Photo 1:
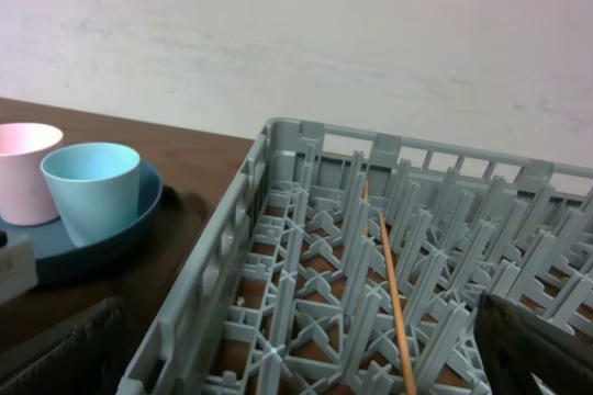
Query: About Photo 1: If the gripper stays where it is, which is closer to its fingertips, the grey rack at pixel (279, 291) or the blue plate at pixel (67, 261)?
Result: grey rack
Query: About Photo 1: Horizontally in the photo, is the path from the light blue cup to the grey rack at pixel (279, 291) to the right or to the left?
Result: right
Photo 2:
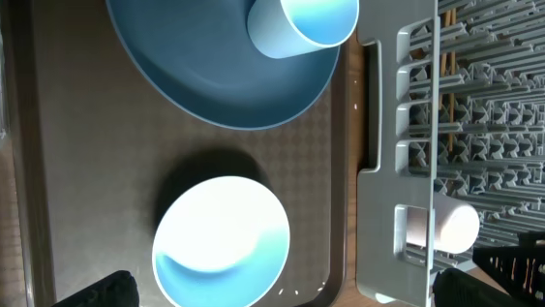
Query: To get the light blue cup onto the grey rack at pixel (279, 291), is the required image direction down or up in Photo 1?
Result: down
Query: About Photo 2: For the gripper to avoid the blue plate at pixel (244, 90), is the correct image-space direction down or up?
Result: down
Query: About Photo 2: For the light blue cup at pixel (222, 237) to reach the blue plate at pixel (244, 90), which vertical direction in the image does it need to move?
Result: up
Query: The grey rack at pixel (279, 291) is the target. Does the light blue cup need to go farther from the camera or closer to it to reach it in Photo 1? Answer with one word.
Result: closer
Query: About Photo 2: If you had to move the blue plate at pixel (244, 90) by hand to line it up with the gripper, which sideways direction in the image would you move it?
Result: right
